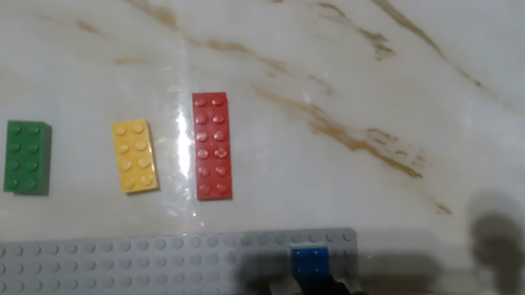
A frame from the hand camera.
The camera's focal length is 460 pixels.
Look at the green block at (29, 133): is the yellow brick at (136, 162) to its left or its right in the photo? Right
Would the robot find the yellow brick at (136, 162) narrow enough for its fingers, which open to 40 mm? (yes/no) Yes
